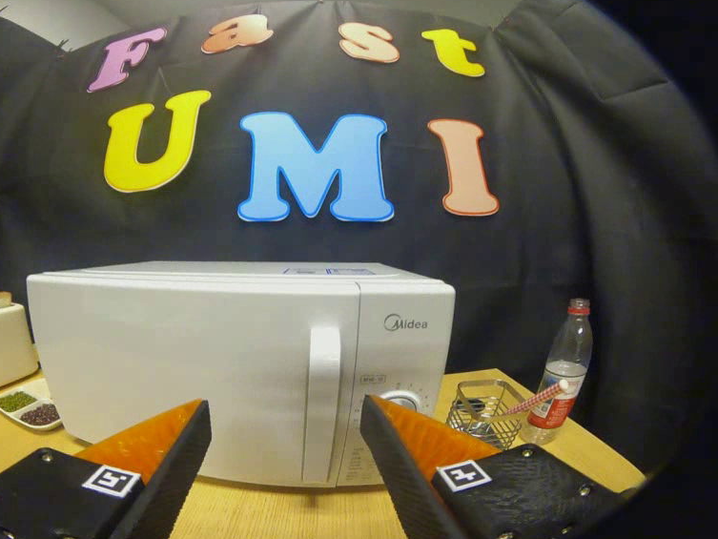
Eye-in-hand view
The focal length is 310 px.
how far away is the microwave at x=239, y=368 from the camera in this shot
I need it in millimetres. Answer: Depth: 197 millimetres.
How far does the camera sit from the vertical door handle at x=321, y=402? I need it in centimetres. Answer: It's 18.9 centimetres away.
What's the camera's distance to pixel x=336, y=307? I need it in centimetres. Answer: That's 20.3 centimetres.
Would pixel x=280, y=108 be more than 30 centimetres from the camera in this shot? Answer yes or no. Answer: yes
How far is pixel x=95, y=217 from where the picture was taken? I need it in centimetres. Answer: 54.9 centimetres.
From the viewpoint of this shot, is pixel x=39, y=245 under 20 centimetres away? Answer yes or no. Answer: no
